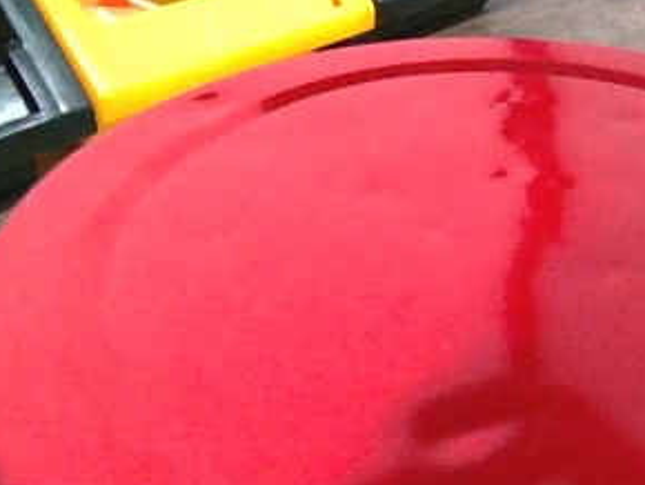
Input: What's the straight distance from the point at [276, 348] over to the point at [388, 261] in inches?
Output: 0.4 inches
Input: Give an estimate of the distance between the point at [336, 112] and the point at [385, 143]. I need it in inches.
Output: 0.2 inches
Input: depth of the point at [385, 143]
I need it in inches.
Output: 2.8 inches
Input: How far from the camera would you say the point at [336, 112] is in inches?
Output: 2.9 inches
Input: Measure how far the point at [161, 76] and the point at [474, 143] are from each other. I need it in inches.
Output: 9.2 inches
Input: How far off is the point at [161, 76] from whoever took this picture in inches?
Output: 11.5 inches
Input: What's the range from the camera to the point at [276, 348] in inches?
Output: 2.2 inches
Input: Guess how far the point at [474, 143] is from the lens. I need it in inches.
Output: 2.8 inches
